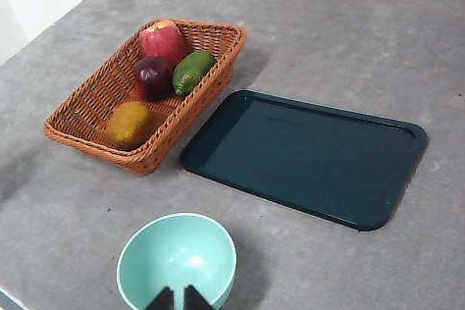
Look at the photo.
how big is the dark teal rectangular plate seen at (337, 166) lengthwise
About 10.5 inches.
